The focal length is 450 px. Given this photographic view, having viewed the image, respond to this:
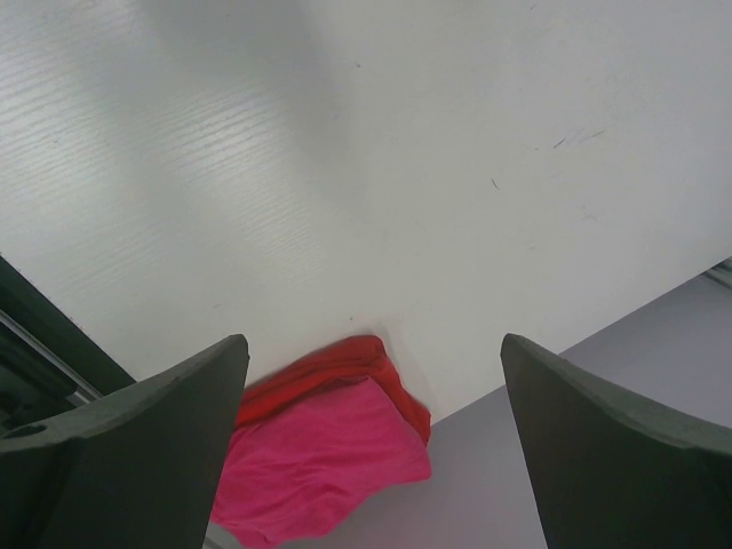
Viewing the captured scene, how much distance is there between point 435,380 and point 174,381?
437 millimetres

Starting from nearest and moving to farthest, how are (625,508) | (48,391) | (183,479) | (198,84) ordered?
(625,508)
(183,479)
(198,84)
(48,391)

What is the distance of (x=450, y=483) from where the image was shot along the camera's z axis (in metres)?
0.543

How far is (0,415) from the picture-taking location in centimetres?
31.5

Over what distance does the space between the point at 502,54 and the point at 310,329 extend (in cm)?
26.8

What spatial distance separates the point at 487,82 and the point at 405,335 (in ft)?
0.790

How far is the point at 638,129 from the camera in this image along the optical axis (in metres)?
0.411

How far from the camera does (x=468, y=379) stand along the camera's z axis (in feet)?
1.755

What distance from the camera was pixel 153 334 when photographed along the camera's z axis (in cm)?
34.4

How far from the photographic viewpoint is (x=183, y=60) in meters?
0.253

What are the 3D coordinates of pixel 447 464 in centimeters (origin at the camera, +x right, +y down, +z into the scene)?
(10.1, 23.1, 55.9)

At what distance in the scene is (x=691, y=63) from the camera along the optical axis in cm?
39.1

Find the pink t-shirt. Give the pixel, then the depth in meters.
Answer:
(326, 452), 0.432 meters

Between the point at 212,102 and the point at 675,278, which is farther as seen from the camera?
the point at 675,278

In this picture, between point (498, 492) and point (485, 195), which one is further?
point (498, 492)

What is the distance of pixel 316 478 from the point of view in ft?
1.467

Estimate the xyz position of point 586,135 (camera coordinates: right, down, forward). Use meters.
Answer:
(0.193, -0.129, 0.392)

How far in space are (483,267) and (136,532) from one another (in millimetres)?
389
